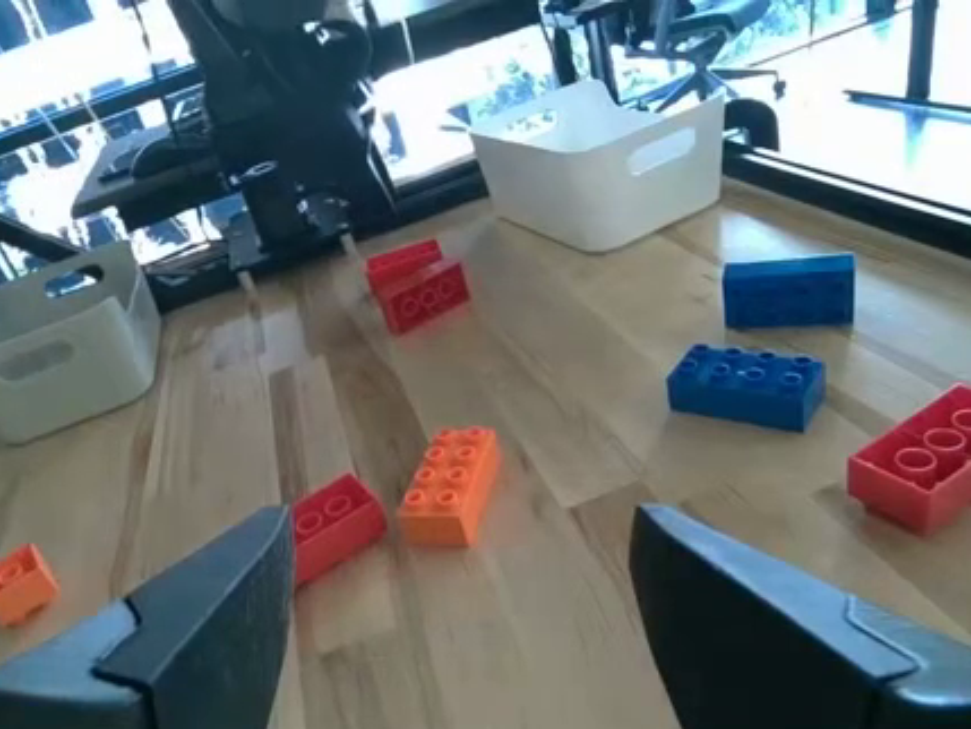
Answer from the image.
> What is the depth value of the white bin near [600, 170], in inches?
The white bin near [600, 170] lies at roughly 20.1 inches from the camera.
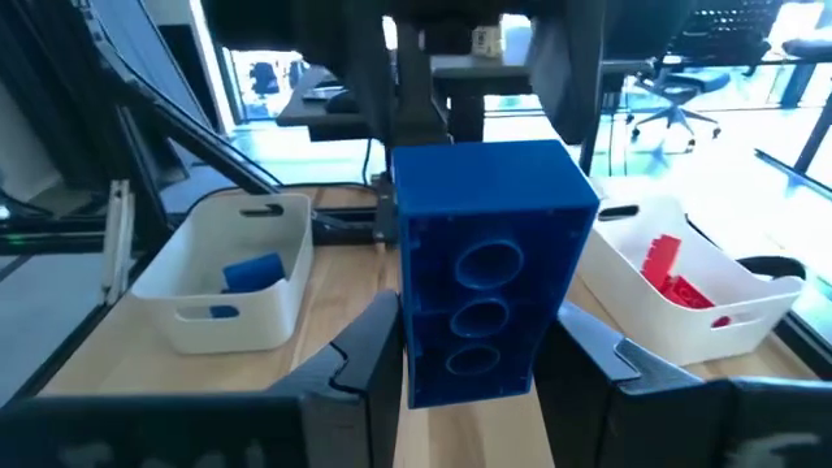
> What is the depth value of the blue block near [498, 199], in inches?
The blue block near [498, 199] lies at roughly 2.5 inches from the camera.
